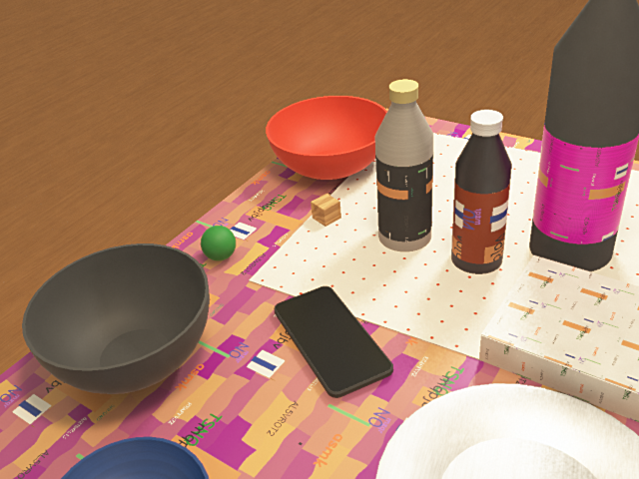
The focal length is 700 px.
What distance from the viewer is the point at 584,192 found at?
70.3cm

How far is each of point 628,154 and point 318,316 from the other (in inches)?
13.50

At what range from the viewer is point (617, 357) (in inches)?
24.52

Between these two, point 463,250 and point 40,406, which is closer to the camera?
point 40,406

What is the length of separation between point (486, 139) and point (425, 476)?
0.324m

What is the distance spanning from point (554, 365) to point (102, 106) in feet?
8.136

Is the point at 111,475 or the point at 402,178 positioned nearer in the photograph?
the point at 111,475

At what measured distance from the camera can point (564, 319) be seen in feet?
2.179

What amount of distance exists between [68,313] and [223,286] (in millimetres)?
172

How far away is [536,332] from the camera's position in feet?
2.144

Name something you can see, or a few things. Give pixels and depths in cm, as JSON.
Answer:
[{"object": "bowl", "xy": [119, 317], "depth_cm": 74.9}, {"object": "block", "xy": [325, 210], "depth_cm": 85.5}, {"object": "bottle", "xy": [404, 172], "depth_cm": 75.1}]

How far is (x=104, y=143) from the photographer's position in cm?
250.6

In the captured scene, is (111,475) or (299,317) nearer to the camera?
(111,475)

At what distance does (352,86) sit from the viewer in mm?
2703

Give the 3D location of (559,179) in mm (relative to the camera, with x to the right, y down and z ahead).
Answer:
(240, -60, 710)

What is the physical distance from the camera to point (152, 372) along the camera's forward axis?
0.622 meters

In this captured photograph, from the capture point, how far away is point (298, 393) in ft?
2.171

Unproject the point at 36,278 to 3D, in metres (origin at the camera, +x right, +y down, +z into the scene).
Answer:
(-0.787, 0.110, 1.898)
